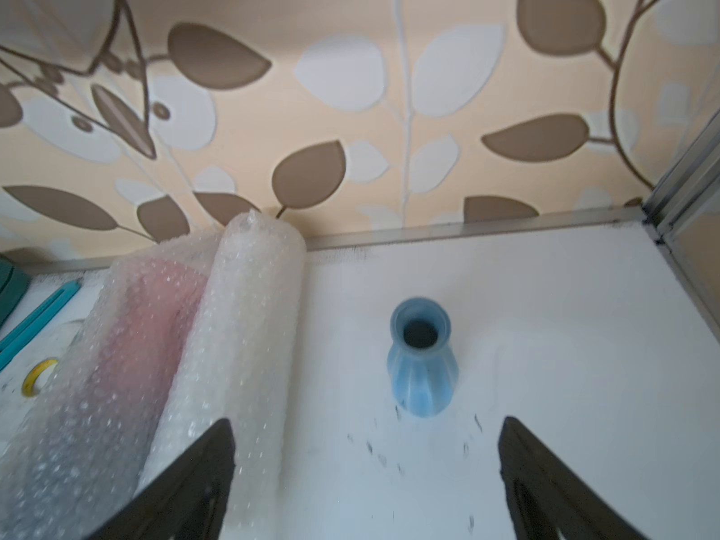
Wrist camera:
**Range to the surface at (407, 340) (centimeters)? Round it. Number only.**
22

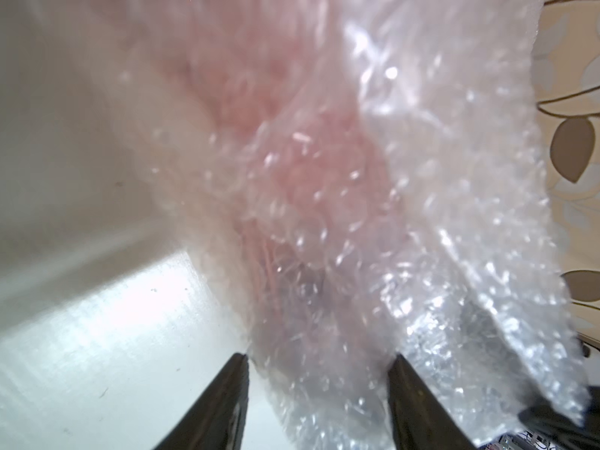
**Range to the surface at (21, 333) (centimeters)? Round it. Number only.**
10

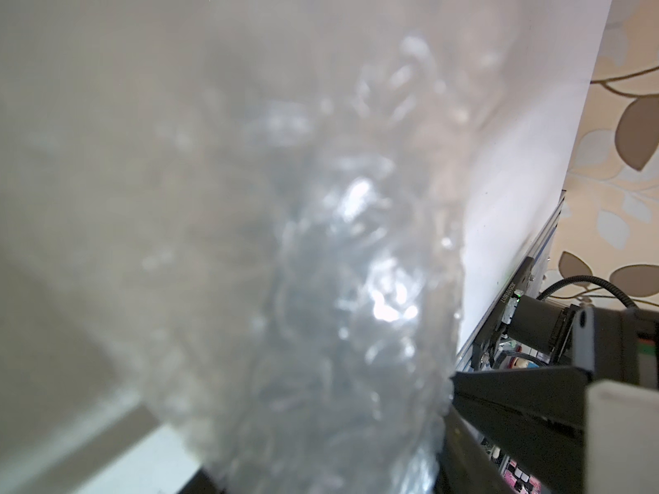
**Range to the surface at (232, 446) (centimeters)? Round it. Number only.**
7

